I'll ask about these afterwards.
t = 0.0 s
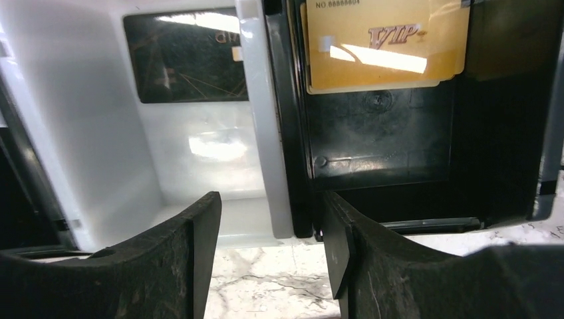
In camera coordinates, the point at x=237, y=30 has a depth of eighteen centimetres.
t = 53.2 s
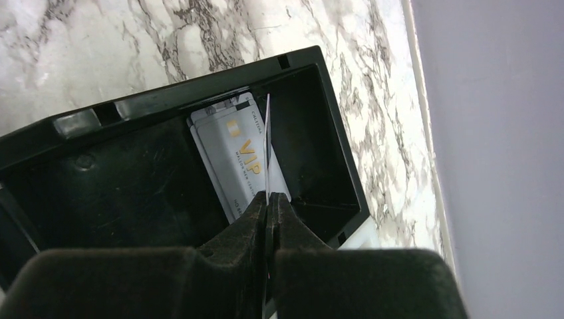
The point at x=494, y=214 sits forty-four centimetres from the camera.
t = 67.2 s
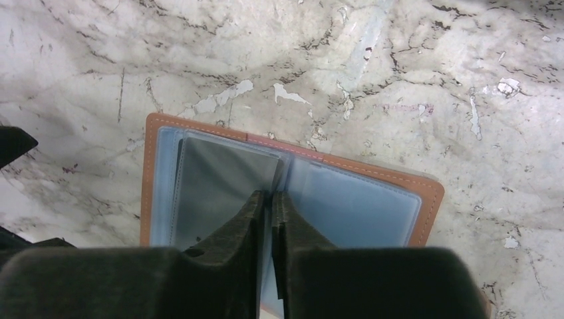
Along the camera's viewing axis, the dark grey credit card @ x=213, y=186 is sixteen centimetres out.
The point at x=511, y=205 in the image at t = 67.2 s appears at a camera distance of thirteen centimetres.
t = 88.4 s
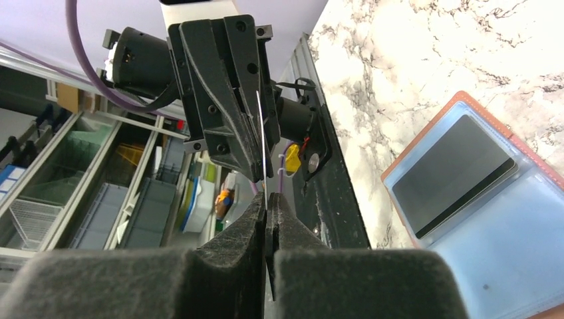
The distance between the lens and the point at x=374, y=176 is thirty centimetres.
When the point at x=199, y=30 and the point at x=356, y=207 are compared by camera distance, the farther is the point at x=356, y=207.
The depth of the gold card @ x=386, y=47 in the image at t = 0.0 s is seventeen centimetres.
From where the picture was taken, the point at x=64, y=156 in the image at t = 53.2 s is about fifteen centimetres away.
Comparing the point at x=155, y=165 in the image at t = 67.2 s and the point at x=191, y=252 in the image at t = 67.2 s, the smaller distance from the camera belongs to the point at x=191, y=252 in the image at t = 67.2 s.
